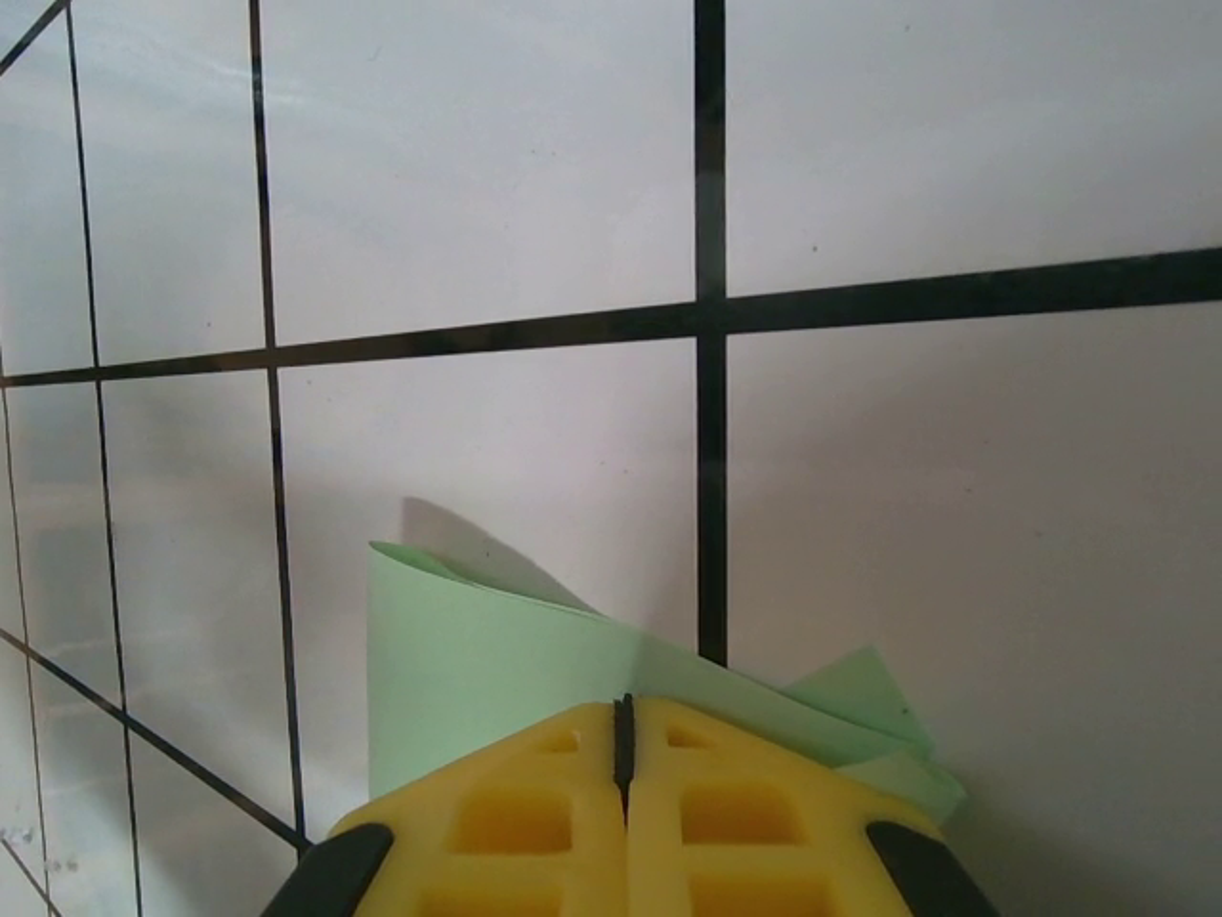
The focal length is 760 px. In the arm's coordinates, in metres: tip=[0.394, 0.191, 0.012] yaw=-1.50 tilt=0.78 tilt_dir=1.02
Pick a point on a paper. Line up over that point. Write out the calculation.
Paper: at (472, 663)
Where the gripper would land: (641, 737)
Offset right in the picture ~ -0.032 m
Offset up in the picture ~ 0.004 m
Picture right, in the arm's axes = (cos(yaw), sin(yaw)) = (cos(-1.50), sin(-1.50)) = (0.071, -0.997)
Picture up, in the arm's axes = (-sin(yaw), cos(yaw)) = (0.997, 0.071)
Move = offset right * picture right + offset up * picture up = -0.032 * (0.071, -0.997) + 0.004 * (0.997, 0.071) = (0.002, 0.032) m
Target = tip + move = (0.394, 0.191) + (0.002, 0.032) = (0.396, 0.223) m
Distance to move = sqrt(0.002**2 + 0.032**2) = 0.032 m
Lined up already (within 0.02 m)? 0.032 >= 0.02, so no
